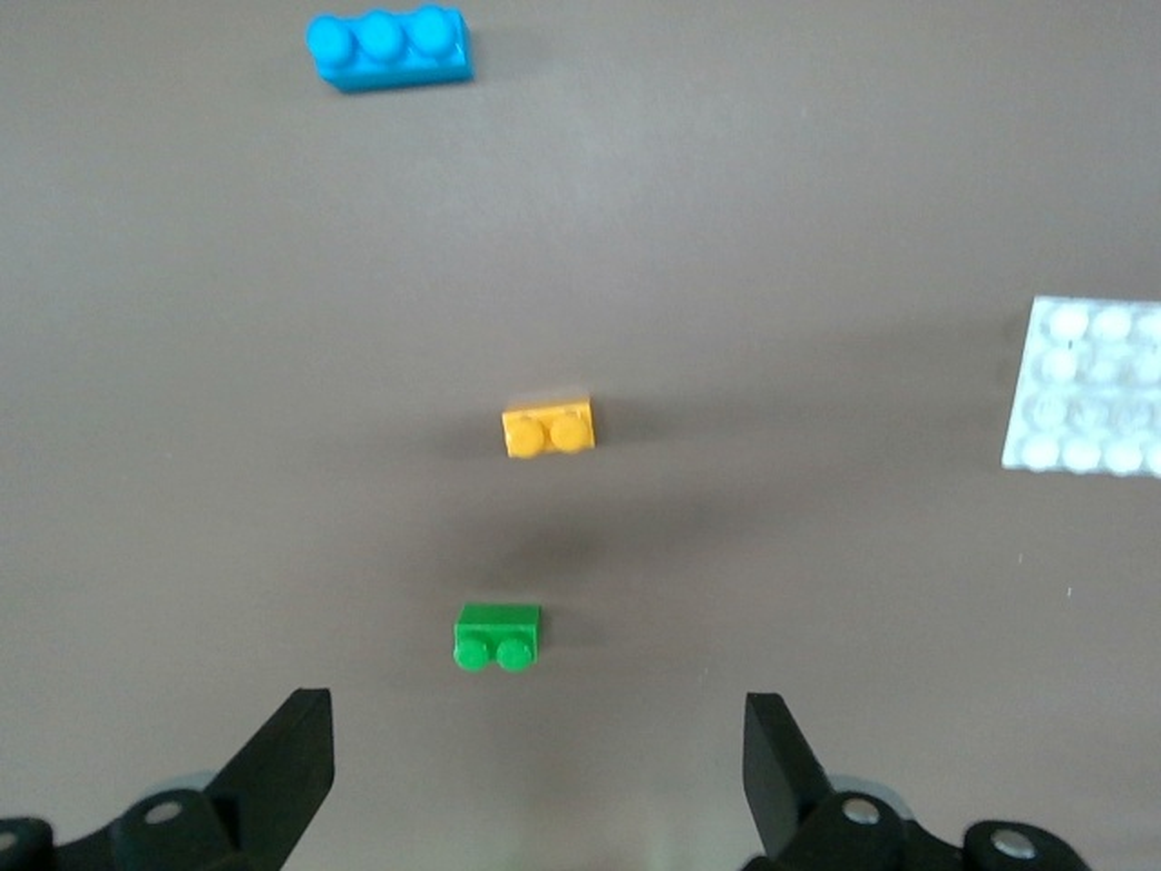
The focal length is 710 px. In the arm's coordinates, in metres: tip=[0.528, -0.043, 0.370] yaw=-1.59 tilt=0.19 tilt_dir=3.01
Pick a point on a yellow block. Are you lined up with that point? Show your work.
Yellow block: pixel (557, 427)
Spot straight below the gripper: (581, 390)
Error right in the image ~ -0.016 m
Error up in the image ~ -0.018 m
Image right, in the arm's axes = (cos(yaw), sin(yaw)) = (cos(-1.59), sin(-1.59)) = (-0.019, -1.000)
Image up, in the arm's axes = (-sin(yaw), cos(yaw)) = (1.000, -0.019)
Move = error right * image right + error up * image up = -0.016 * (-0.019, -1.000) + (-0.018) * (1.000, -0.019) = (-0.018, 0.016) m
Goal = tip + move = (0.528, -0.043) + (-0.018, 0.016) = (0.510, -0.027) m
Length of the move = sqrt((-0.018)**2 + 0.016**2) = 0.024 m
Lined up (within 0.02 m)? 0.024 >= 0.02, so no
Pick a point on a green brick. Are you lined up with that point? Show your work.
Green brick: pixel (494, 634)
Spot straight below the gripper: (581, 390)
Error right in the image ~ -0.070 m
Error up in the image ~ -0.181 m
Image right, in the arm's axes = (cos(yaw), sin(yaw)) = (cos(-1.59), sin(-1.59)) = (-0.019, -1.000)
Image up, in the arm's axes = (-sin(yaw), cos(yaw)) = (1.000, -0.019)
Move = error right * image right + error up * image up = -0.070 * (-0.019, -1.000) + (-0.181) * (1.000, -0.019) = (-0.180, 0.073) m
Goal = tip + move = (0.528, -0.043) + (-0.180, 0.073) = (0.348, 0.030) m
Length of the move = sqrt((-0.180)**2 + 0.073**2) = 0.194 m
Lined up (within 0.02 m)? 0.194 >= 0.02, so no
